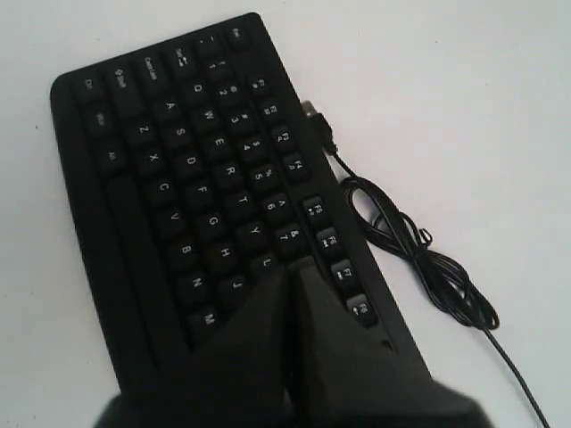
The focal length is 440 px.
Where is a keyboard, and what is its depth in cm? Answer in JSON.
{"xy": [201, 183], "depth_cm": 24.5}
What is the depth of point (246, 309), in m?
0.09
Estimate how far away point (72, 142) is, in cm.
25.6
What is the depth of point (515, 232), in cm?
27.1
